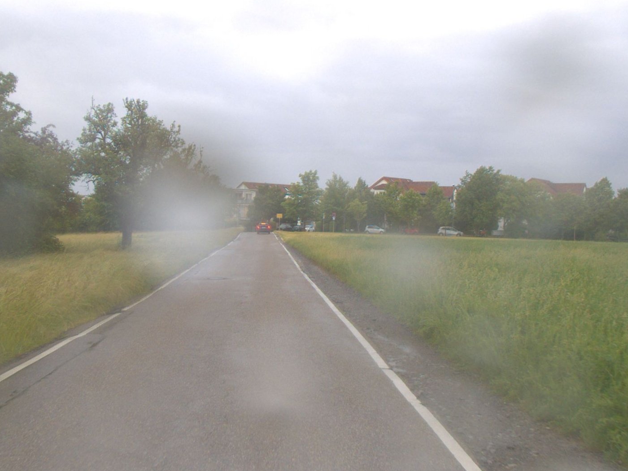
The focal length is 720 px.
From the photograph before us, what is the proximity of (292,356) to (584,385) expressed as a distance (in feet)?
12.0

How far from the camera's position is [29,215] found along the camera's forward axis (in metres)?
34.0

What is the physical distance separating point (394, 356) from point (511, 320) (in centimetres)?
153

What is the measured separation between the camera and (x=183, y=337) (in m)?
10.3

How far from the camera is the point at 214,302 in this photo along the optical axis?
15.1 metres

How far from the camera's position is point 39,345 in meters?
10.4

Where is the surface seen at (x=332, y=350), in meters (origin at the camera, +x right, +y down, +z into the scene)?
(0.24, 1.44, 9.58)

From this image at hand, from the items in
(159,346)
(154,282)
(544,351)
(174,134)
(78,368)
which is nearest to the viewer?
(544,351)

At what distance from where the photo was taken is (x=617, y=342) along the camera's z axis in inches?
281

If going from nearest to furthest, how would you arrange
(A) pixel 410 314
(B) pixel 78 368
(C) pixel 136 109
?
(B) pixel 78 368 < (A) pixel 410 314 < (C) pixel 136 109

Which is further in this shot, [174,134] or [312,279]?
[174,134]

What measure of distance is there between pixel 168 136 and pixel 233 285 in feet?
65.7

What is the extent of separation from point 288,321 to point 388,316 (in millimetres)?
2467

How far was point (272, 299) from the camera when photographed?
15677mm

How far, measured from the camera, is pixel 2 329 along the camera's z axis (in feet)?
28.4

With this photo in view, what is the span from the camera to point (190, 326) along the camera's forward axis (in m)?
11.5

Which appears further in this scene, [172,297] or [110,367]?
[172,297]

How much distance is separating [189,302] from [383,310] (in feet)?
13.4

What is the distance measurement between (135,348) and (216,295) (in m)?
7.77

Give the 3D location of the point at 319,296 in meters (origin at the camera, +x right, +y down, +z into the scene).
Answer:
(0.12, 1.33, 16.65)

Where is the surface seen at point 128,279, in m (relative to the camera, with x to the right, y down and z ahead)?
(-4.53, 1.03, 17.56)

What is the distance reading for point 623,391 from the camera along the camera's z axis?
19.4ft
